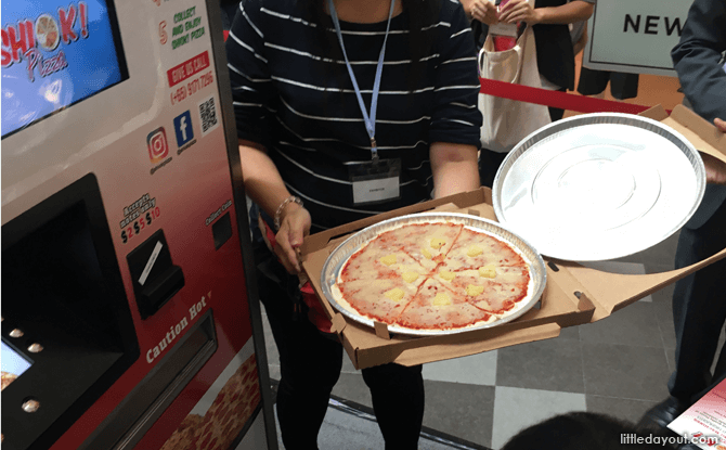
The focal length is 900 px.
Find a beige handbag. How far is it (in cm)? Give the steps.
Pixel: (506, 110)
Opposite edges: (505, 152), (528, 26)
Size in pixels = √((528 - 505)² + (152 - 26)²) = 128 px
Actual size ≈ 32.9 cm
Depth = focal length · actual size / size in pixels = 900 · 32.9 / 128 = 231.3 cm
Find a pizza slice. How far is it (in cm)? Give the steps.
Pixel: (440, 309)
Opposite edges: (405, 308), (495, 318)
Size in pixels = √((495 - 405)² + (318 - 308)²) = 91 px
Actual size ≈ 14.1 cm
Depth = focal length · actual size / size in pixels = 900 · 14.1 / 91 = 139.5 cm
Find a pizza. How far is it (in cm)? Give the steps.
Pixel: (433, 279)
Opposite edges: (336, 281), (531, 277)
Size in pixels = √((531 - 336)² + (281 - 277)²) = 195 px
Actual size ≈ 31.8 cm
Depth = focal length · actual size / size in pixels = 900 · 31.8 / 195 = 146.8 cm
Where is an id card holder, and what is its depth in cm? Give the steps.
Pixel: (375, 180)
Opposite edges: (353, 187), (400, 175)
Size in pixels = √((400 - 353)² + (187 - 175)²) = 49 px
Actual size ≈ 8.3 cm
Depth = focal length · actual size / size in pixels = 900 · 8.3 / 49 = 152.4 cm
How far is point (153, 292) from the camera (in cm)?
129.2
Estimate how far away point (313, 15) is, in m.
1.487
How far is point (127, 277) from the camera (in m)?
1.263
